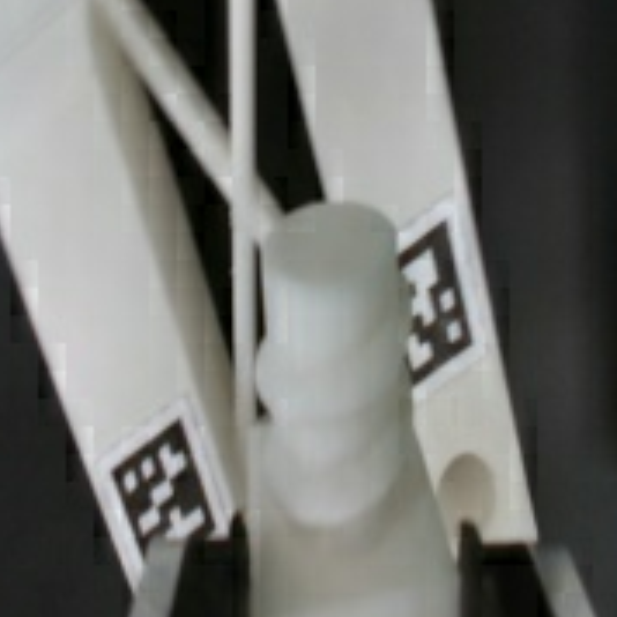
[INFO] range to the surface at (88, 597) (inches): 7
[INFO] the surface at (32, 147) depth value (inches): 5
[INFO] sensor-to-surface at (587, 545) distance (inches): 7
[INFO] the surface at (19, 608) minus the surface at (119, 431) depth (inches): 2
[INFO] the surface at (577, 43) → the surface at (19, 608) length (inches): 8
